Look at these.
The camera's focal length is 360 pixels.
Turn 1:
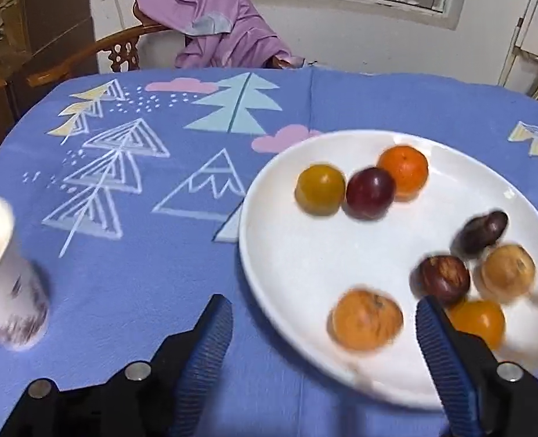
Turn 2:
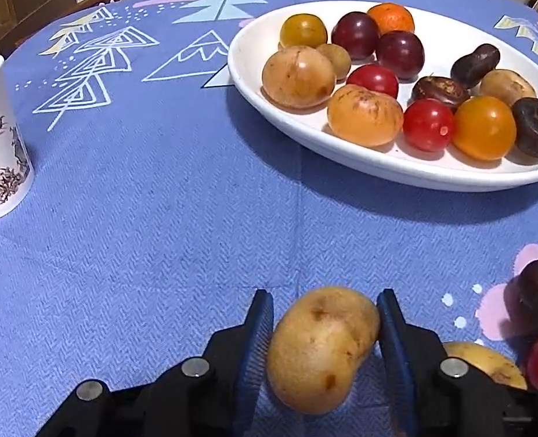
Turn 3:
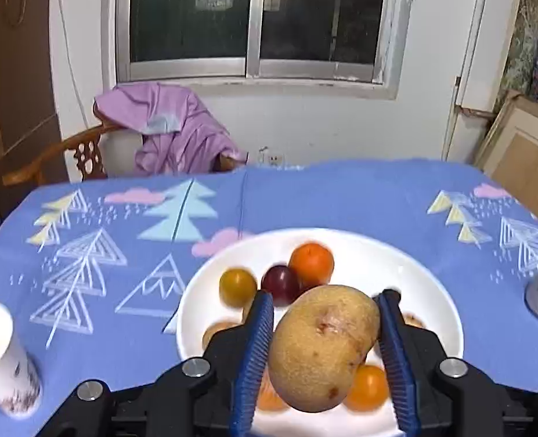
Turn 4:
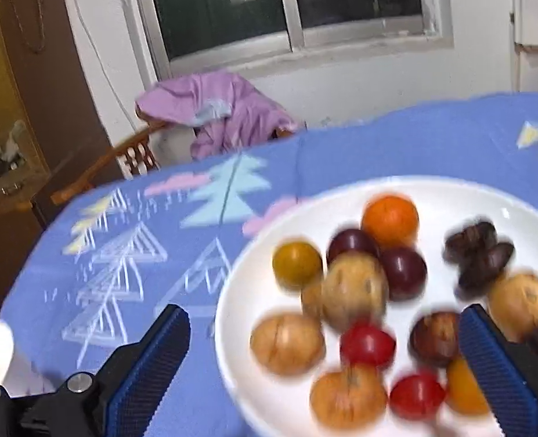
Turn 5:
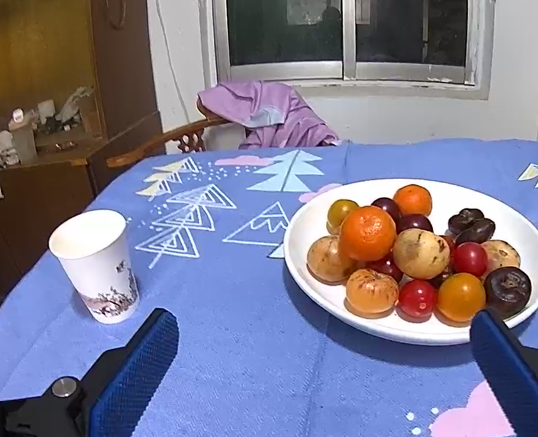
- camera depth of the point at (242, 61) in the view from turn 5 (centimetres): 147.5
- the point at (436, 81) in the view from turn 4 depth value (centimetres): 120.2
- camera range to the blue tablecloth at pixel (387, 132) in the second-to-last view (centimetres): 45.8
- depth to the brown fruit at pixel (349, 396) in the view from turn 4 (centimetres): 16.0
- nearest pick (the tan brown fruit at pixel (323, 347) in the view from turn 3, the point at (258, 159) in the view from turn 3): tan brown fruit at pixel (323, 347) in the view from turn 3
